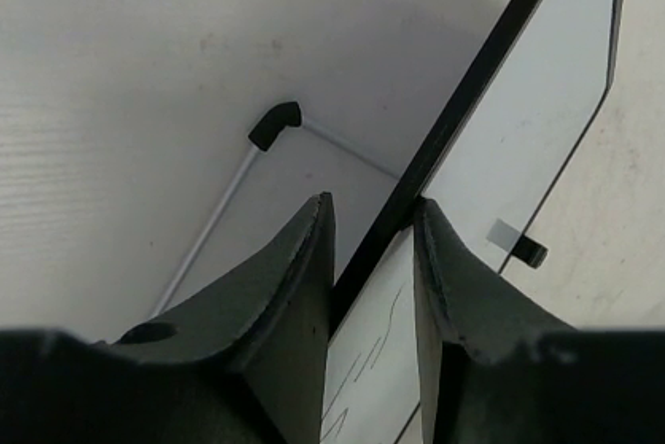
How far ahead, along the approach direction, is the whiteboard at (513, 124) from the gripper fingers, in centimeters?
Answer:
roughly 4 centimeters
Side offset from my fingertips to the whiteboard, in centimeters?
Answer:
4 centimeters right
